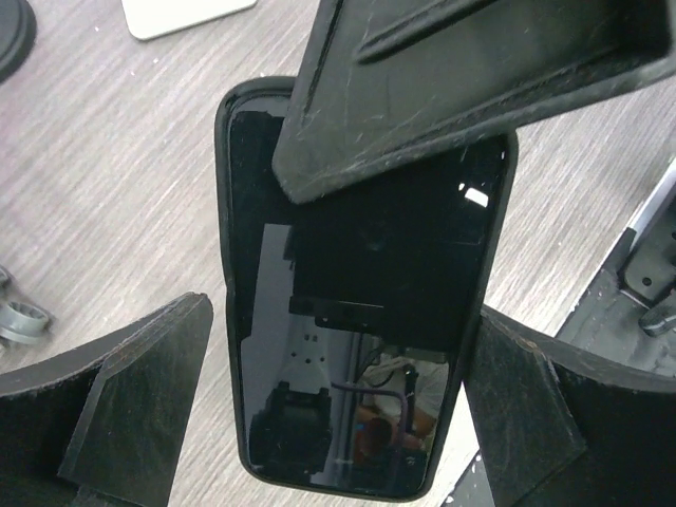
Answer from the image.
Give me the depth of point (x=476, y=209). Round it.
=> Point (x=476, y=209) sits about 10 cm away.
distance from camera to point (x=111, y=408)? Round it.
=> The camera is 8 cm from point (x=111, y=408).
Figure out whether point (x=118, y=282) or point (x=187, y=397) is nearer the camera.
=> Pretty sure it's point (x=187, y=397).
Would you say point (x=473, y=461) is behind point (x=273, y=95), depth-wise, from the camera's view? Answer yes or no.
=> yes
Calculate the distance from point (x=118, y=282) to point (x=476, y=209). Round it.
=> The distance is about 27 cm.
13 cm — is point (x=597, y=52) closer than that to the camera? Answer yes or no.
=> yes
